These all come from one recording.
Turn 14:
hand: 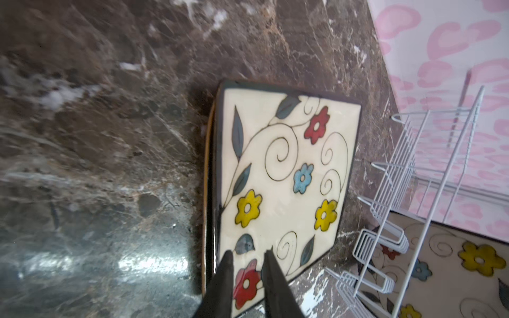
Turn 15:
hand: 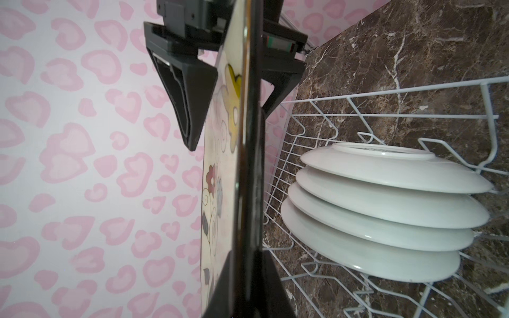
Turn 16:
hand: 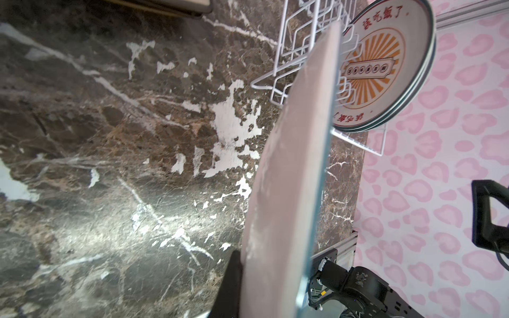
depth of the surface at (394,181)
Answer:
66.8 cm
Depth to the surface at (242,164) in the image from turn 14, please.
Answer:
14.4 cm
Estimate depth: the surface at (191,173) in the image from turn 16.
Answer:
22.5 cm
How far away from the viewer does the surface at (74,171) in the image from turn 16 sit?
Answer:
15.8 cm
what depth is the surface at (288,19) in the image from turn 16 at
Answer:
30.7 cm
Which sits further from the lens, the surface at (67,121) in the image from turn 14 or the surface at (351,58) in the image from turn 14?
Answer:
the surface at (351,58) in the image from turn 14
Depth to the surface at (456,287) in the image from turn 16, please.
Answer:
54.0 cm
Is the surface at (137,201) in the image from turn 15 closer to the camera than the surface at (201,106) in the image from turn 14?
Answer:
no
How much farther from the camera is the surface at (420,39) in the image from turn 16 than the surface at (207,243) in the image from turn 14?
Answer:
6.6 cm
